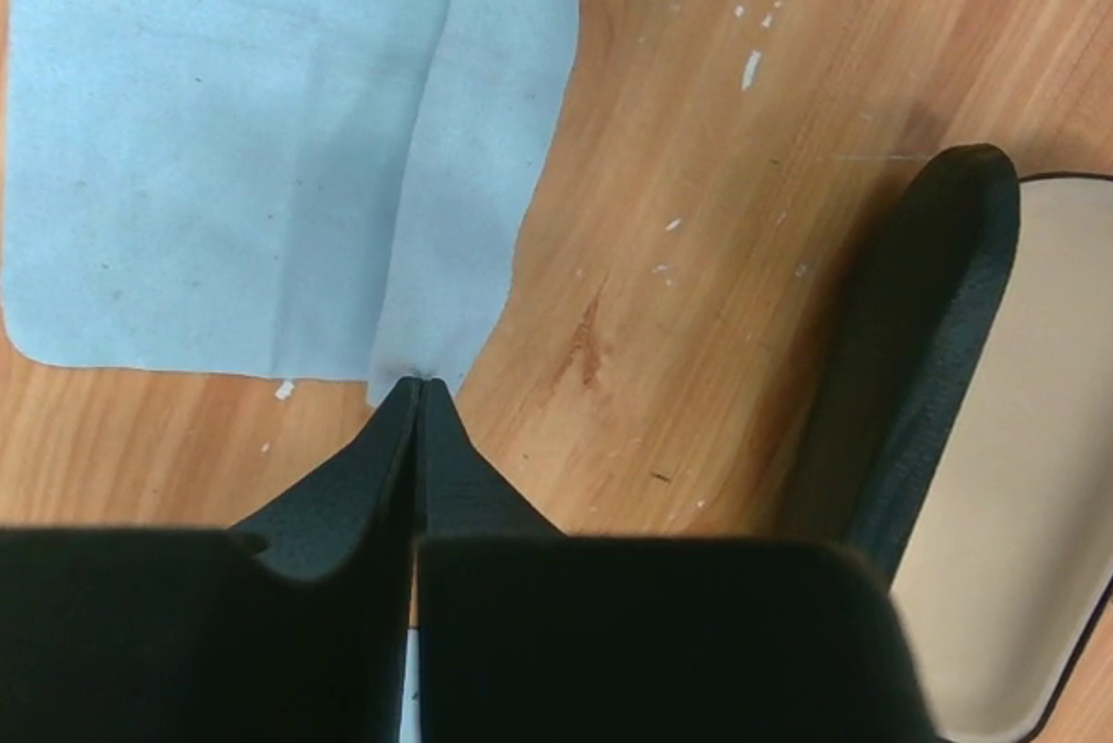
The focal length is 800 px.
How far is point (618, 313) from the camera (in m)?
0.19
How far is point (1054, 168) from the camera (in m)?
0.21
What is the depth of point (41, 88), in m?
0.14
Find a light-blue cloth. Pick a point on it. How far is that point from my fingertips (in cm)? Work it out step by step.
Where the fingertips would meet: pixel (420, 396), depth ≈ 14.9 cm
Light-blue cloth: pixel (298, 8), depth ≈ 15.1 cm
Forward = object depth - fingertip depth = 15.1 - 14.9 = 0.2 cm
Right of the fingertips ≈ -2.3 cm
Down from the fingertips ≈ -7.3 cm
Total distance = √(forward² + right² + down²) = √(0.2² + (-2.3)² + (-7.3)²) = 7.7 cm
